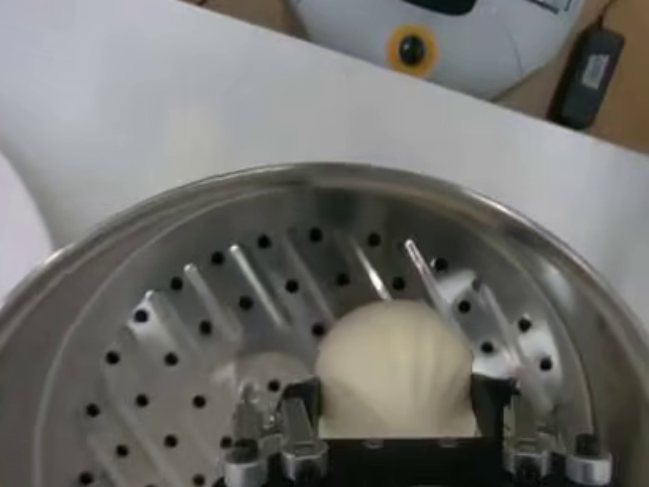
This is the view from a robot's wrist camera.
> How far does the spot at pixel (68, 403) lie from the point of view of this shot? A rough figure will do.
About 26 cm.
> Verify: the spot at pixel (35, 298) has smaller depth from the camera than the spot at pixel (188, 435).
Yep.
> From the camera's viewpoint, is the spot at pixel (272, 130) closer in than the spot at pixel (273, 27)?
Yep.
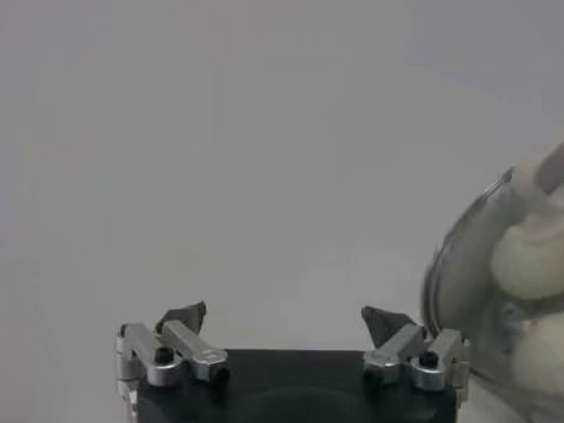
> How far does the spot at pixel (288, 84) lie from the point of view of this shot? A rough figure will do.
About 57 cm.
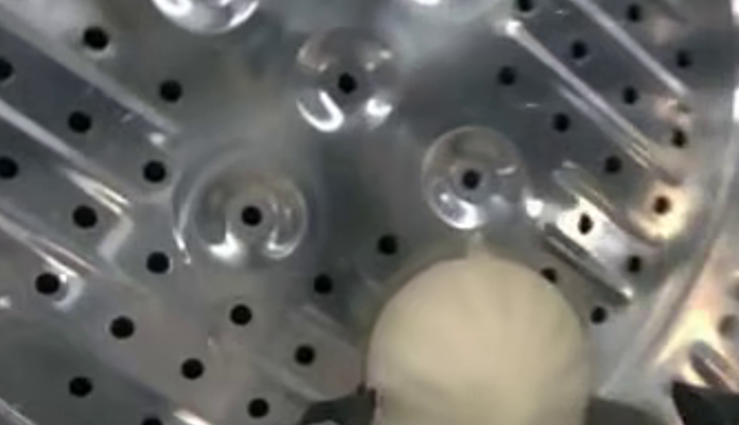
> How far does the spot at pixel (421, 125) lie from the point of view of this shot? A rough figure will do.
About 24 cm.
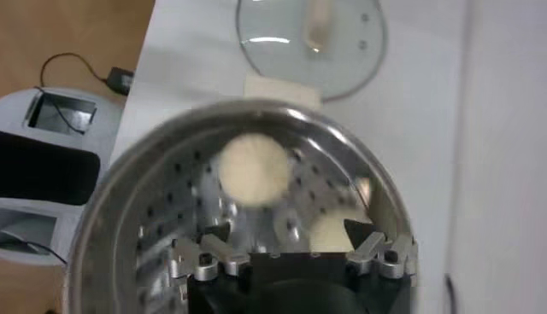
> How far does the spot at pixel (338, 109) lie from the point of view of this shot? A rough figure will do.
About 51 cm.
